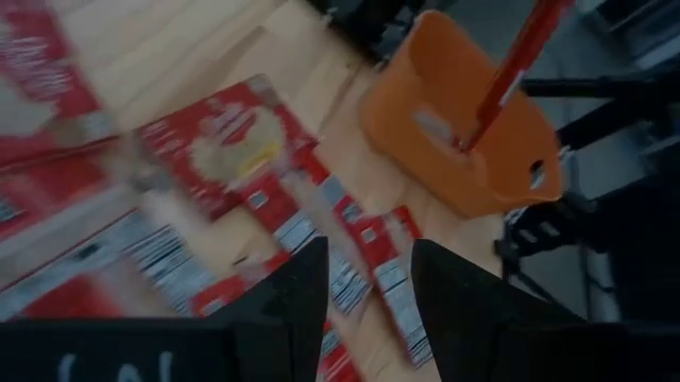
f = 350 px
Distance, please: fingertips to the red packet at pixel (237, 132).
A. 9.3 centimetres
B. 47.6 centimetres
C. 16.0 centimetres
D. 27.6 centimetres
D
